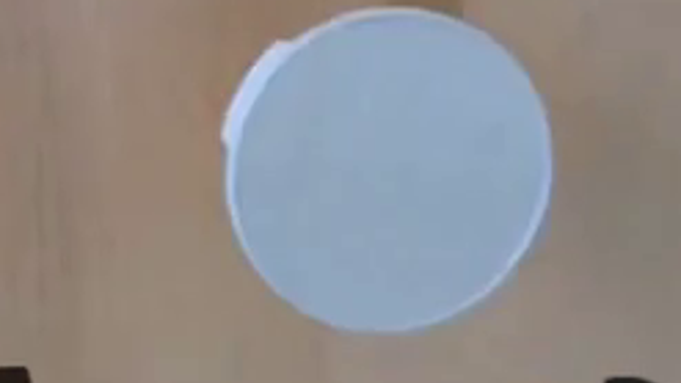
The white cap @ (387, 122) width? Reply in plain English.
4.4 cm
